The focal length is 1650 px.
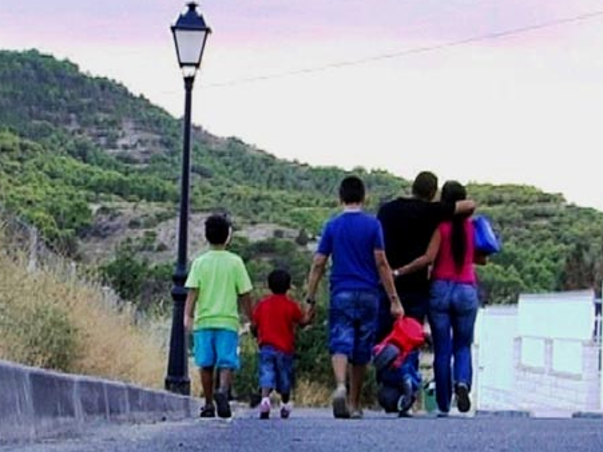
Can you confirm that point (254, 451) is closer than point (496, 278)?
Yes

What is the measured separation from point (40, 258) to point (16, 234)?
1.35 metres

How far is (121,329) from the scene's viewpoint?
15753mm

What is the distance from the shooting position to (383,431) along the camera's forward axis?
9345 mm

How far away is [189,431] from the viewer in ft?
33.6

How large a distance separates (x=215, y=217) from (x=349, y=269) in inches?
44.1

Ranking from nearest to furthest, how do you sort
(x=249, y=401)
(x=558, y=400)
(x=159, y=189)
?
(x=249, y=401)
(x=558, y=400)
(x=159, y=189)

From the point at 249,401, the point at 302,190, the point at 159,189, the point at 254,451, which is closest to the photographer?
the point at 254,451

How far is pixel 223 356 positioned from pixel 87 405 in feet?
7.69

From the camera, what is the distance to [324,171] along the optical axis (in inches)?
2653

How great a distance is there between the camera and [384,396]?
12738 millimetres

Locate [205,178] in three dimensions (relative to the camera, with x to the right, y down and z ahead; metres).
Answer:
(-3.50, -1.73, 59.99)

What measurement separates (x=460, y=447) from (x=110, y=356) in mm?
7175

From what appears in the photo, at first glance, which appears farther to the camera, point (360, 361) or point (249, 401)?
point (249, 401)

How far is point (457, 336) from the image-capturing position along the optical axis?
41.3ft

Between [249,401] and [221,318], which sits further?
[249,401]

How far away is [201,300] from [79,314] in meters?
1.43

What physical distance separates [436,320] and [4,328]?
3.38 metres

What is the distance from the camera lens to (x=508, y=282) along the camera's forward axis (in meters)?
58.0

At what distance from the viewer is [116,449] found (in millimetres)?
7674

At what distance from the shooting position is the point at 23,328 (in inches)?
451

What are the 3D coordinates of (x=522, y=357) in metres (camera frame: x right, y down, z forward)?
(6.29, 3.76, 47.16)

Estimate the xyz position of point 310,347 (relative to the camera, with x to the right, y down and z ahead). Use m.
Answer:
(0.16, 2.06, 28.13)
